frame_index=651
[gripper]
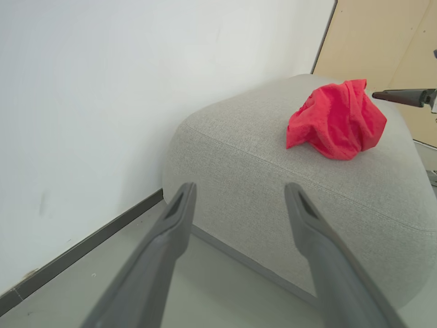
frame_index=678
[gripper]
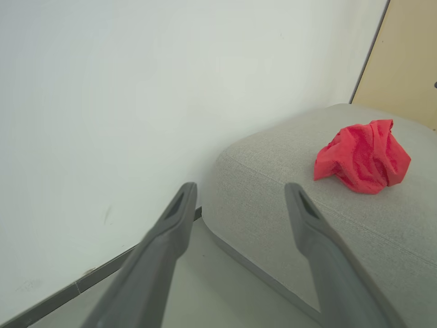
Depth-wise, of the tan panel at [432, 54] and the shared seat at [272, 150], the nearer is the shared seat.
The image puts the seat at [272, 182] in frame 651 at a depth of 373 mm.
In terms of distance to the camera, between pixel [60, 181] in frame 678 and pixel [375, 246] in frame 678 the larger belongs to pixel [60, 181] in frame 678.
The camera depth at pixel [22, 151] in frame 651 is 346 mm.
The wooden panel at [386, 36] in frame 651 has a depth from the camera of 1481 mm.
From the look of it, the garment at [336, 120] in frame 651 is 346 mm from the camera.
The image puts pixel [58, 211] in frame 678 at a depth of 415 mm.
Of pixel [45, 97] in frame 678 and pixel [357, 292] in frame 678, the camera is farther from pixel [45, 97] in frame 678.
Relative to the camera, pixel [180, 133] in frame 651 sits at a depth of 452 mm.
